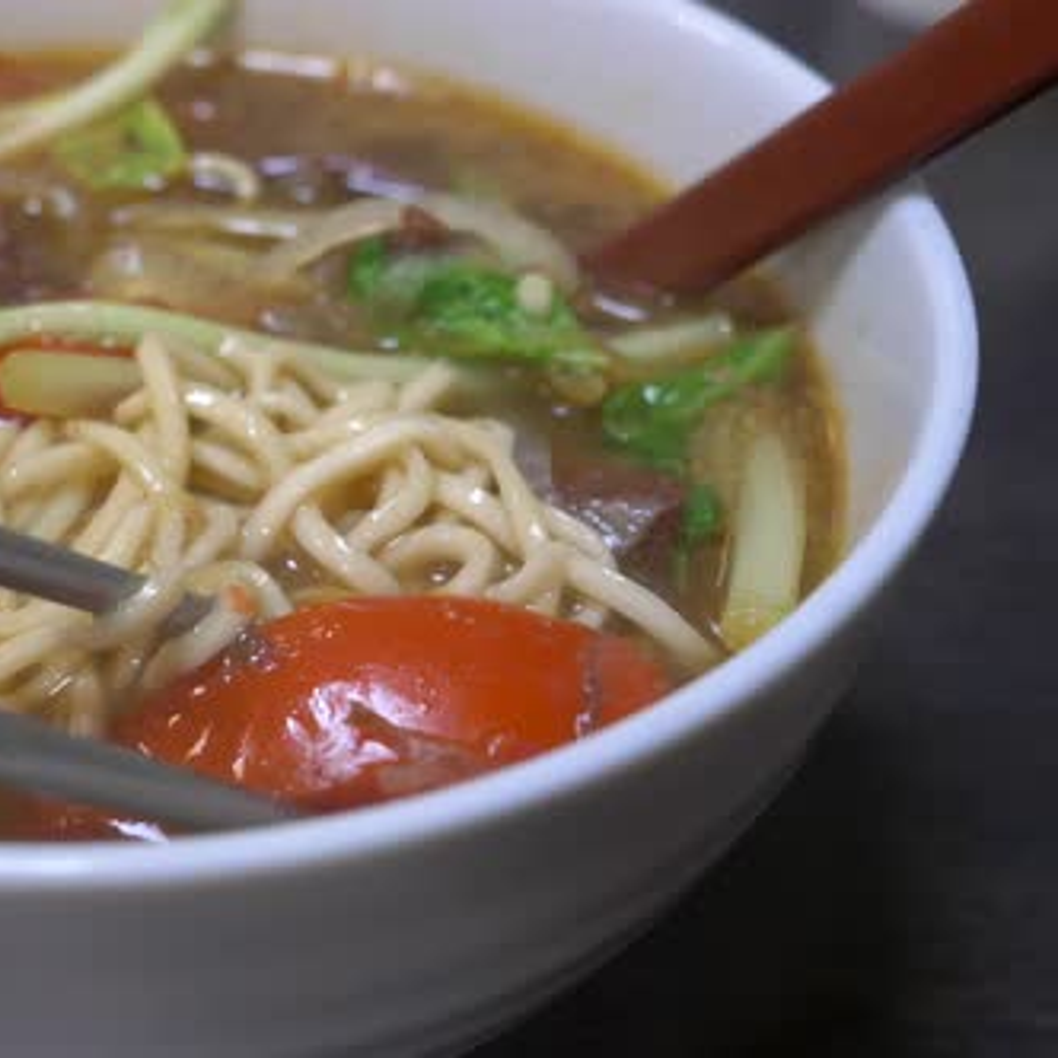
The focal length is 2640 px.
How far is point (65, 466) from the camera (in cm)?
28.9
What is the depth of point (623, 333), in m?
0.308
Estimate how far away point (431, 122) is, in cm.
34.3
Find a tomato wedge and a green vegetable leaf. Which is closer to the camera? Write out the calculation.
Tomato wedge: at (380, 705), depth ≈ 24.9 cm
Green vegetable leaf: at (466, 310), depth ≈ 31.0 cm
Compare the depths: 24.9 < 31.0
Closer: tomato wedge
